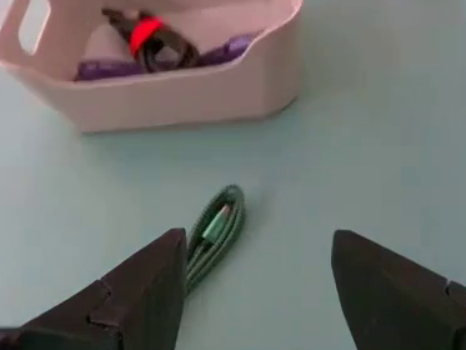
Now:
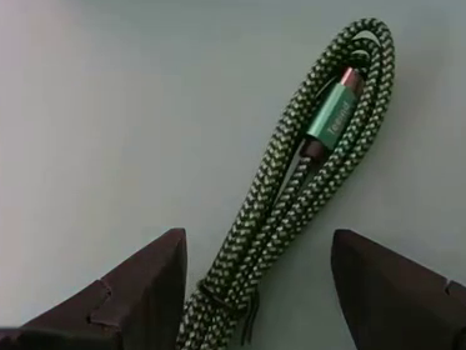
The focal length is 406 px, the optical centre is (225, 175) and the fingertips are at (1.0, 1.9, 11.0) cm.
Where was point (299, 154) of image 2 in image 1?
[196, 248]
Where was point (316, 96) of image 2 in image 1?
[208, 218]
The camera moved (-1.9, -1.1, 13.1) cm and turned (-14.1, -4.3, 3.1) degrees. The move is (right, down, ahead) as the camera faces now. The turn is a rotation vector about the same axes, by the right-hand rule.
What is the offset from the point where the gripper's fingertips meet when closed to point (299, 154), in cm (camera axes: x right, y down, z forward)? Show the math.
Same point in image 1: (196, 248)
Lens distortion: small
With the camera's turn undone = (196, 248) rotated by (14.1, 4.3, -3.1) degrees = (228, 148)
Shift in x = 228 − 299 = -71 px
Pixels from centre = 228 − 225 = 3 px
Depth = (focal length × move right − pixels from centre × move ahead) / shift = (406 × (-1.9) − 3 × 13.1) / (-71) = (-771.4 − 39.3) / (-71) = -810.7 / (-71) = 11.4 cm
Right of the camera = (x − centre x) × depth / focal length = (299 − 225) × 11.4 / 406 = 2.1 cm
Down from the camera = (y − centre y) × depth / focal length = (154 − 175) × 11.4 / 406 = -0.6 cm
Offset = (right, down, depth) − fingertips = (2.1, -0.6, 11.4) − (1.0, 1.9, 11.0) = (1.1, -2.5, 0.4) cm
Between the fingers? no
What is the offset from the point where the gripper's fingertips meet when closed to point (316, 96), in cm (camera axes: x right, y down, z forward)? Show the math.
Same point in image 1: (208, 218)
Lens distortion: small
With the camera's turn undone = (208, 218) rotated by (14.1, 4.3, -3.1) degrees = (238, 118)
Shift in x = 238 − 316 = -78 px
Pixels from centre = 238 − 225 = 13 px
Depth = (focal length × move right − pixels from centre × move ahead) / shift = (406 × (-1.9) − 13 × 13.1) / (-78) = (-771.4 − 170.3) / (-78) = -941.7 / (-78) = 12.1 cm
Right of the camera = (x − centre x) × depth / focal length = (316 − 225) × 12.1 / 406 = 2.7 cm
Down from the camera = (y − centre y) × depth / focal length = (96 − 175) × 12.1 / 406 = -2.4 cm
Offset = (right, down, depth) − fingertips = (2.7, -2.4, 12.1) − (1.0, 1.9, 11.0) = (1.7, -4.3, 1.1) cm
Between the fingers? no
